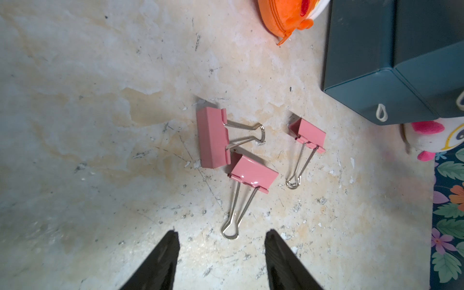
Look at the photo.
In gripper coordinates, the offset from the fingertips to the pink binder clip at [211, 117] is 1.2 cm to the left, 4.4 cm up and 7.6 cm forward.
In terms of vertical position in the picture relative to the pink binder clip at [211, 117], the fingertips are further down.
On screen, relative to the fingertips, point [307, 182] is higher.
